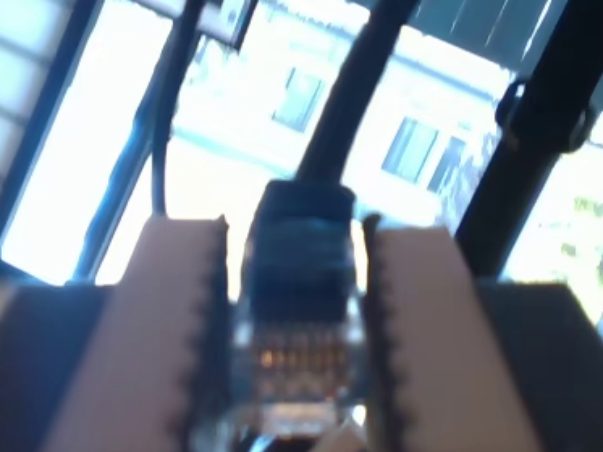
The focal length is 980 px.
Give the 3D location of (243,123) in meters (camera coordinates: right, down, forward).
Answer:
(-0.192, -0.338, 3.248)

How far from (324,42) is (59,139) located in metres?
0.90

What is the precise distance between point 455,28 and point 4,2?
4.761ft

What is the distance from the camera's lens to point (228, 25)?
2.04m

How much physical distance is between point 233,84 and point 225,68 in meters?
0.06

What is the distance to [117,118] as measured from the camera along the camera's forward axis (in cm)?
288.1

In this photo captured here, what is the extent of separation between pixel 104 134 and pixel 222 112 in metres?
0.49

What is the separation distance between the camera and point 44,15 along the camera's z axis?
2825mm

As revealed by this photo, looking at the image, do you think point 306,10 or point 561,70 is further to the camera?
point 306,10

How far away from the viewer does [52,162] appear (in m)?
2.90

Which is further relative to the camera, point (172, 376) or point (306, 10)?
point (306, 10)

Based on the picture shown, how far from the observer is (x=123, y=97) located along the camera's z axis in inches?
113.12

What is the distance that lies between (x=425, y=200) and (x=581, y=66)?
1105 millimetres

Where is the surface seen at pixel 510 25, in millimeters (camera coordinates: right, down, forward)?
(695, -670, 3299)

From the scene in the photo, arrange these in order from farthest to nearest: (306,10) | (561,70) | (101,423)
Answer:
1. (306,10)
2. (561,70)
3. (101,423)

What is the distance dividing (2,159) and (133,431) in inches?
116.07

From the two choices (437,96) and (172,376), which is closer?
(172,376)

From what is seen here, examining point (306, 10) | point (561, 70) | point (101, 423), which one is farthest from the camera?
point (306, 10)

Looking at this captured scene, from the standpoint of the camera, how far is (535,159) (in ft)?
7.67

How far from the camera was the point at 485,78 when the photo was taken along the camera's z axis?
3.33 meters

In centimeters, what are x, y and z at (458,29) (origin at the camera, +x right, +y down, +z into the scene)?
(52.9, -66.1, 333.4)

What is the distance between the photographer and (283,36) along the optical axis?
3.21 meters

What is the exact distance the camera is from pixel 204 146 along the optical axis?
3.27 metres
